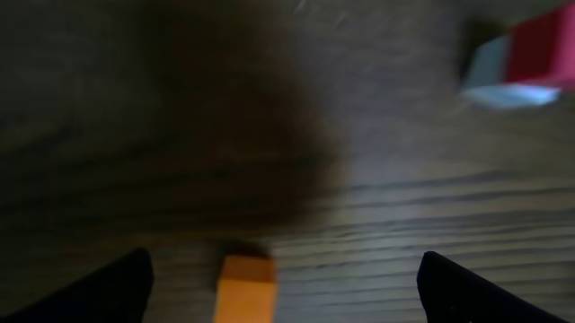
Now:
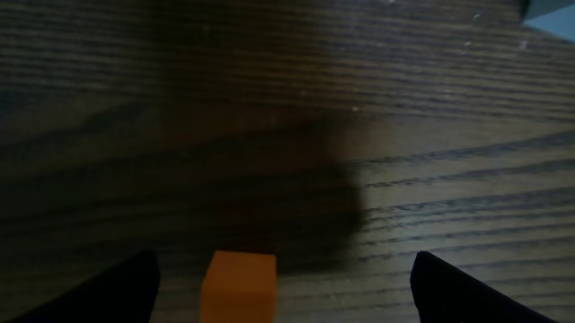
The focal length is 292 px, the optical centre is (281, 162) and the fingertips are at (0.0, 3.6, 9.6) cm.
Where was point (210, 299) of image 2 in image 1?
[227, 287]
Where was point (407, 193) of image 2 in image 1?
[374, 213]
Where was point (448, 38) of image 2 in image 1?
[407, 100]
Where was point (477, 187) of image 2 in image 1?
[427, 210]
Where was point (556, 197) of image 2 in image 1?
[488, 220]
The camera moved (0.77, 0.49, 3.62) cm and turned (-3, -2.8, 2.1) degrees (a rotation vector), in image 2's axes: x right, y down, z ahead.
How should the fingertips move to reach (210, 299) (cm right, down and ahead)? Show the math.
In image 1: (227, 287)
Lens distortion: small
Without the rotation = (227, 287) rotated by (3, 2.8, -2.1) degrees = (247, 270)
Shift in x = 247 - 210 = 37 px
Pixels from centre = 247 - 281 = -34 px
Depth = (focal length * move right - pixels from centre * move ahead) / shift = (292 * 0.77 - (-34) * 3.62) / 37 = (224.84 - (-123.08)) / 37 = 347.92 / 37 = 9.4 cm
Right of the camera = (x - centre x) * depth / focal length = (210 - 281) * 9.4 / 292 = -2.3 cm
Down from the camera = (y - centre y) * depth / focal length = (299 - 162) * 9.4 / 292 = 4.4 cm
Offset = (right, down, depth) - fingertips = (-2.3, 4.4, 9.4) - (0.0, 3.6, 9.6) = (-2.3, 0.8, -0.2) cm
Between the fingers? maybe
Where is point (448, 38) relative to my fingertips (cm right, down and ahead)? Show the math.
In image 1: (407, 100)
Lens distortion: small
Without the rotation = (407, 100) rotated by (3, 2.8, -2.1) degrees = (423, 77)
Shift in y = 77 - 38 = 39 px
Pixels from centre = 77 - 162 = -85 px
Depth = (focal length * move down - pixels from centre * move ahead) / shift = (292 * 0.49 - (-85) * 3.62) / 39 = (143.08 - (-307.7)) / 39 = 450.78 / 39 = 11.6 cm
Right of the camera = (x - centre x) * depth / focal length = (448 - 281) * 11.6 / 292 = 6.6 cm
Down from the camera = (y - centre y) * depth / focal length = (38 - 162) * 11.6 / 292 = -4.9 cm
Offset = (right, down, depth) - fingertips = (6.6, -4.9, 11.6) - (0.0, 3.6, 9.6) = (6.6, -8.5, 2.0) cm
Between the fingers? no
